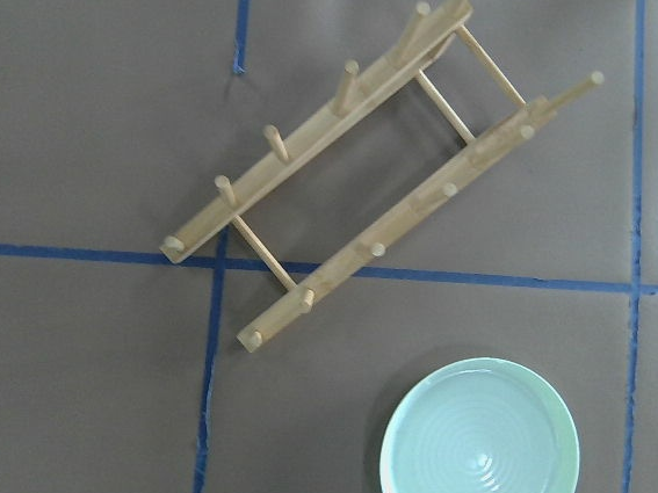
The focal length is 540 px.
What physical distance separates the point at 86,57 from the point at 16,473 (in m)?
0.36

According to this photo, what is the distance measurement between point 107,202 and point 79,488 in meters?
0.24

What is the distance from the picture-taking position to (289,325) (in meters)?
0.48

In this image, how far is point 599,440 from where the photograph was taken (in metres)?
0.51

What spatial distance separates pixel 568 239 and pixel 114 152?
0.43 meters

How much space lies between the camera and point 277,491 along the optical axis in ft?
1.54

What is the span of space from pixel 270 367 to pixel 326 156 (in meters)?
0.20

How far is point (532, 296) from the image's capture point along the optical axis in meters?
0.51

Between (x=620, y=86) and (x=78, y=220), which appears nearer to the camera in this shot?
(x=78, y=220)

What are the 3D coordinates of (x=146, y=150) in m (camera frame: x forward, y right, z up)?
(0.479, -0.159, 0.084)

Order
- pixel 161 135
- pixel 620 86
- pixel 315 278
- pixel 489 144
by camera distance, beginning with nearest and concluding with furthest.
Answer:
pixel 489 144, pixel 315 278, pixel 161 135, pixel 620 86

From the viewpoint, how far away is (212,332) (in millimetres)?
473

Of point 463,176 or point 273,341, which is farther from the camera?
point 273,341

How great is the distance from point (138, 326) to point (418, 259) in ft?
0.83

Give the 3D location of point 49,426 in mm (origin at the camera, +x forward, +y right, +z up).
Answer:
(453, -232, -150)

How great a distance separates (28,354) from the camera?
45.5 centimetres

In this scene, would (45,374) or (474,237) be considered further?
(474,237)

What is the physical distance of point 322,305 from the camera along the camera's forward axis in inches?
19.09

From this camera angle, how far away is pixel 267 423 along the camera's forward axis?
1.550 feet

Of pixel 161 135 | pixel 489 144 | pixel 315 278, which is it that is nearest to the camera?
pixel 489 144

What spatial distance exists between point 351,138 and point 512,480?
13.79 inches

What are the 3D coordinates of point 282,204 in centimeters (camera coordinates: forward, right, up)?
(48.7, -4.2, 3.8)

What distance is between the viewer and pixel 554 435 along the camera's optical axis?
19.59 inches
